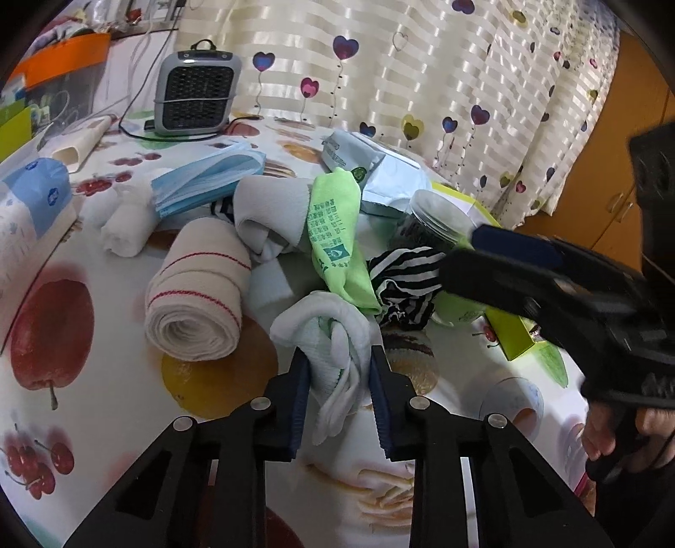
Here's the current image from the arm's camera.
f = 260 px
| the small white cloth roll at pixel (126, 227) z distance from camera | 0.129 m |
| foreground pick, the beige rolled bandage at pixel (198, 295) vs the surface at (388, 84) | The beige rolled bandage at pixel (198, 295) |
| the surface at (387, 220) observed depth | 0.285 m |
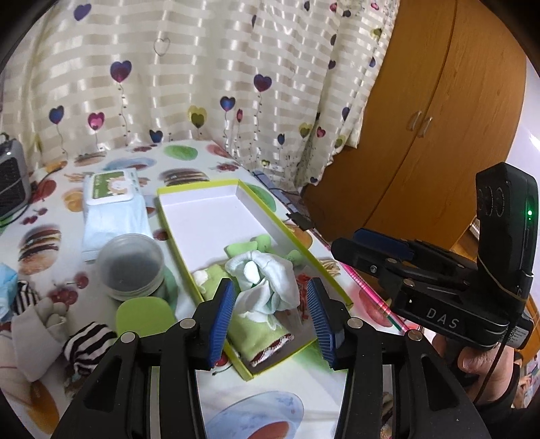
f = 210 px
| the table at pixel (227, 402) z distance from camera | 0.137 m |
| foreground pick, the shallow box at pixel (203, 209) vs the surface at (167, 268) | The surface at (167, 268) |
| the surface at (321, 94) observed depth | 0.719 m |
